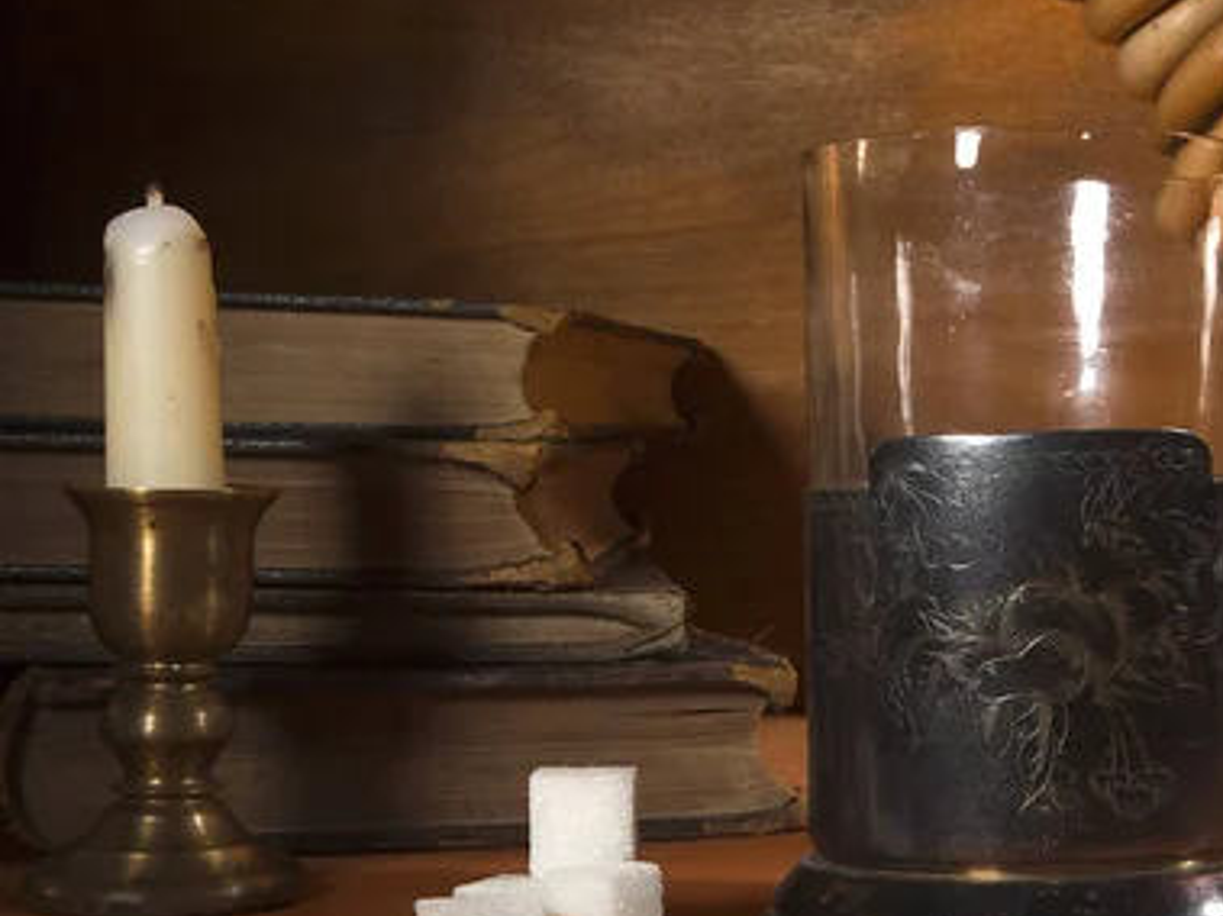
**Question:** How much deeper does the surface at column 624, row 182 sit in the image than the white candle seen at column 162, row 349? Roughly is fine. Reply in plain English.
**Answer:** Measured from the camera, the surface at column 624, row 182 sits behind the white candle seen at column 162, row 349 by 25 cm.

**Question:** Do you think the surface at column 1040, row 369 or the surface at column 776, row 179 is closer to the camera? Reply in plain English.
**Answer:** Measured from the camera, the closer of the surface at column 1040, row 369 and the surface at column 776, row 179 is the surface at column 1040, row 369.

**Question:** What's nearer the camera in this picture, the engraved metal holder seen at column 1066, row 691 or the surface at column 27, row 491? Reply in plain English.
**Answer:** Of the two, the engraved metal holder seen at column 1066, row 691 and the surface at column 27, row 491, the one nearest the camera is the engraved metal holder seen at column 1066, row 691.

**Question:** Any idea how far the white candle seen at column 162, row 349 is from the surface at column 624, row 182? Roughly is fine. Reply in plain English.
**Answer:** The segment joining the white candle seen at column 162, row 349 and the surface at column 624, row 182 has a length of 26 cm.

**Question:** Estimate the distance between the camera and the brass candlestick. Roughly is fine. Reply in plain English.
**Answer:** The distance from the camera to the brass candlestick is 63 cm.

